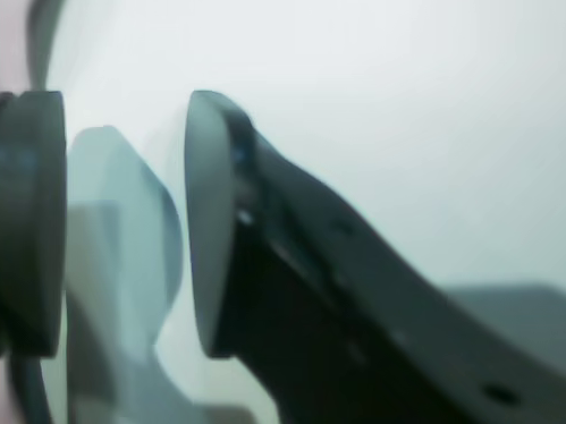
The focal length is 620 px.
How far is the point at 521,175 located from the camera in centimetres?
11.5

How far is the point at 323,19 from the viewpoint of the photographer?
0.117m

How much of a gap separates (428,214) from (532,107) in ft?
0.080

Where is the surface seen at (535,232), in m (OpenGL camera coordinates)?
(0.041, -0.003, -0.116)

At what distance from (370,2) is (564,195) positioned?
0.046 metres

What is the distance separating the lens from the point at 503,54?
0.113 meters

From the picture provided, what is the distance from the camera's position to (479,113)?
0.115m

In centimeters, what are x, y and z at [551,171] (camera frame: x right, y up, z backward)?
(4.4, 0.7, -11.4)

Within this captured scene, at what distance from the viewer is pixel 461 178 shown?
0.116 m

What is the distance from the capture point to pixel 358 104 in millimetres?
118

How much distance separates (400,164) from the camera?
118mm

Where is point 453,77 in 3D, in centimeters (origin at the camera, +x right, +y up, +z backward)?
(2.9, 2.4, -11.5)

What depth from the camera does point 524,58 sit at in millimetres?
113

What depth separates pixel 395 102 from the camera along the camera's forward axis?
11.7 centimetres
